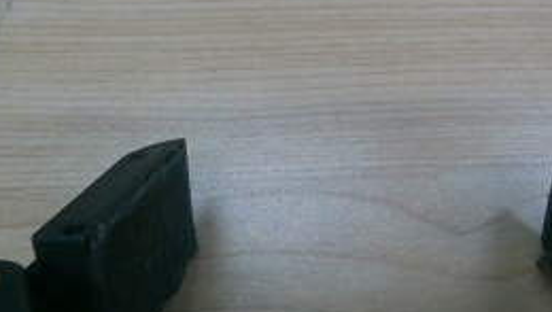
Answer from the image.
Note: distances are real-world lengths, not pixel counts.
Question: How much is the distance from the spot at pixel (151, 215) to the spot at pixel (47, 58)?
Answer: Just about 3.2 inches.

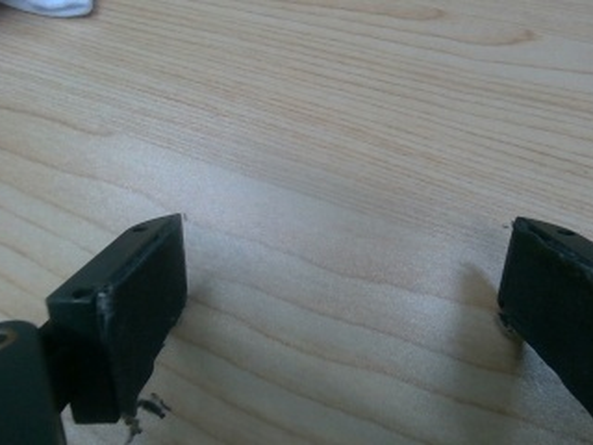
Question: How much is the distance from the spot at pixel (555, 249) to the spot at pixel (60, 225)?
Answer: Just about 4.7 inches.

